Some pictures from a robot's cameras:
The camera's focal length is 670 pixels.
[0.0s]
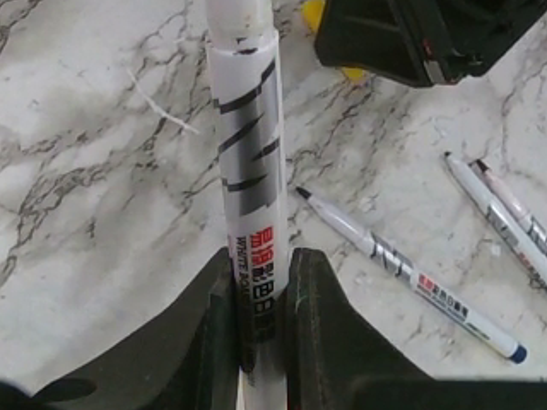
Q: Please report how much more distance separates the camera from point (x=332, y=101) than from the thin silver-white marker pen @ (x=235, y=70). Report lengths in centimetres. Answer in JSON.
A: {"result_cm": 22.1}
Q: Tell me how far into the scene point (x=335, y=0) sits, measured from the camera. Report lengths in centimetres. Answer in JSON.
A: {"result_cm": 26.1}
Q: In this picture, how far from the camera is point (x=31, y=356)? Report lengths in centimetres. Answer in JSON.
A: {"result_cm": 24.8}
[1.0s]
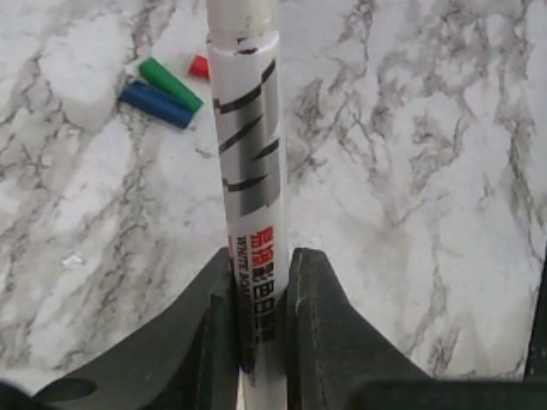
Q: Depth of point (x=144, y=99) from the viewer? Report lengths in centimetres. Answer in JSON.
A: {"result_cm": 38.0}
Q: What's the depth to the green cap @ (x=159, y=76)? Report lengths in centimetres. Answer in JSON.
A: {"result_cm": 38.9}
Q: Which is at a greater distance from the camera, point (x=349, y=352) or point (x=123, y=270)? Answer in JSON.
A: {"result": "point (x=123, y=270)"}
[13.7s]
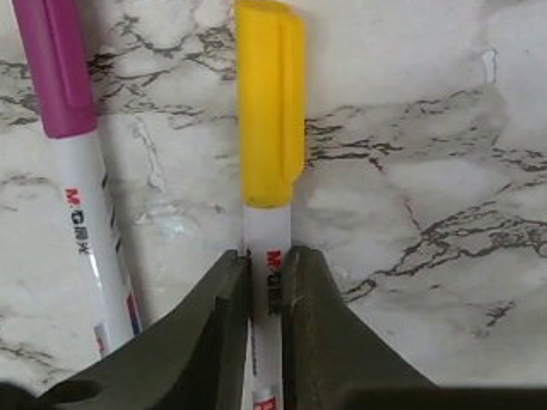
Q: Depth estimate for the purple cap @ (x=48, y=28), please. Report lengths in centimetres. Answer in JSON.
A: {"result_cm": 12.9}
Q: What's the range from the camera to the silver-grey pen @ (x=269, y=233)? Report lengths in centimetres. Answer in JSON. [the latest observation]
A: {"result_cm": 14.2}
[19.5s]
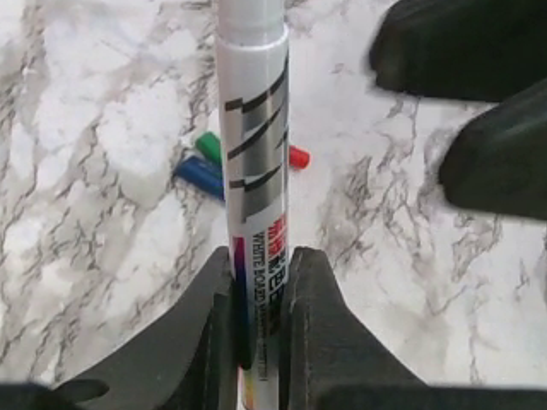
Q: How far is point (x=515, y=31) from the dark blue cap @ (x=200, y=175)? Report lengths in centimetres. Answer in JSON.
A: {"result_cm": 27.5}
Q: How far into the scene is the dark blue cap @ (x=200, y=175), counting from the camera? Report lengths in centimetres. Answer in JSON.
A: {"result_cm": 36.9}
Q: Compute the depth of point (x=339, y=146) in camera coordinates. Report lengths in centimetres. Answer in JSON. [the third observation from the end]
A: {"result_cm": 43.9}
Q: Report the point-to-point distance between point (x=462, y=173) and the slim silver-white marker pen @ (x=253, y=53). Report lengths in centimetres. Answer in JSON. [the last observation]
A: {"result_cm": 3.2}
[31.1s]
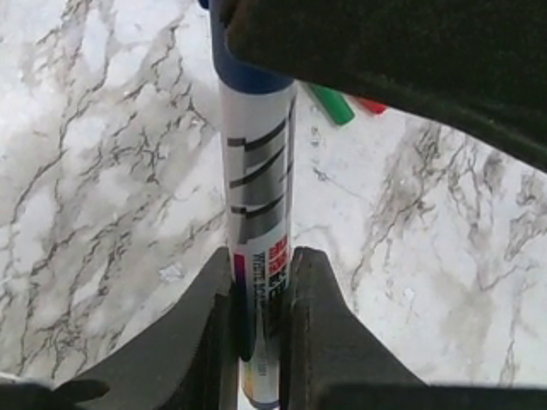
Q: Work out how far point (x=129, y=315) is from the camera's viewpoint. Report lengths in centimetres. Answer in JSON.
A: {"result_cm": 28.8}
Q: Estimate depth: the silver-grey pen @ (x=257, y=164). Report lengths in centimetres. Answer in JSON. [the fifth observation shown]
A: {"result_cm": 9.5}
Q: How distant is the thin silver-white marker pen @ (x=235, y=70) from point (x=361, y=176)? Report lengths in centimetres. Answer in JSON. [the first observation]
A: {"result_cm": 22.5}
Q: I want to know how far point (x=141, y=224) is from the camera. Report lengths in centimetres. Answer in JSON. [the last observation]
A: {"result_cm": 29.8}
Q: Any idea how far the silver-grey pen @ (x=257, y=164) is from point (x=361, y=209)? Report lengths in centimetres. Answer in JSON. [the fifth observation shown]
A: {"result_cm": 27.6}
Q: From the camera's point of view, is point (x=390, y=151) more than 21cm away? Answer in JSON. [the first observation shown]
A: {"result": true}
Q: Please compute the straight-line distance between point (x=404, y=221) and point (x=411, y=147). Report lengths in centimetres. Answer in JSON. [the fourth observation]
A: {"result_cm": 5.9}
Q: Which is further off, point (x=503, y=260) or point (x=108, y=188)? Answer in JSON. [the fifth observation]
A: {"result": "point (x=503, y=260)"}
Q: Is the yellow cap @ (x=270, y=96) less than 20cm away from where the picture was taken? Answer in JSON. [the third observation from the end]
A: {"result": true}
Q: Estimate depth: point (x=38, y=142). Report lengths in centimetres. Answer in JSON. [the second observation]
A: {"result_cm": 35.3}
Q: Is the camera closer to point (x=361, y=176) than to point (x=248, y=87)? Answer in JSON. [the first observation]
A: {"result": false}
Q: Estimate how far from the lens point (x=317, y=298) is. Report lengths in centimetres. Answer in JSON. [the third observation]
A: {"result_cm": 11.1}
